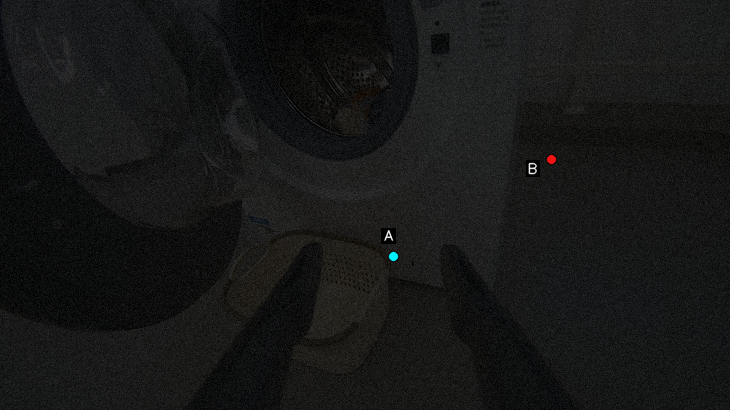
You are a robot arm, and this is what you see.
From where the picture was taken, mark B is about 896 mm away.
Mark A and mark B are 661 mm apart.
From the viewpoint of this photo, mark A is 564 mm away.
